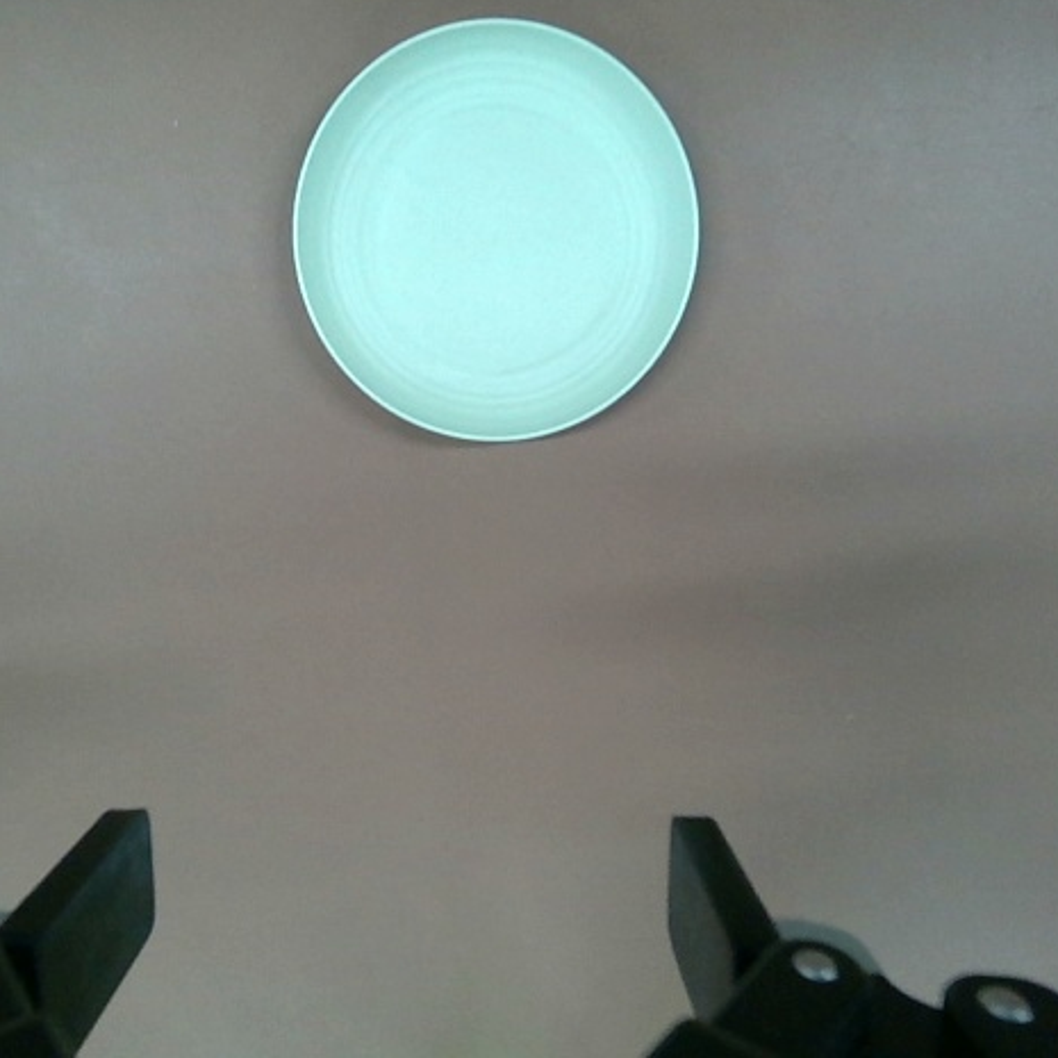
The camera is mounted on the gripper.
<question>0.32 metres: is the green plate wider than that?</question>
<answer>No</answer>
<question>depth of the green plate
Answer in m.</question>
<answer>0.506 metres</answer>
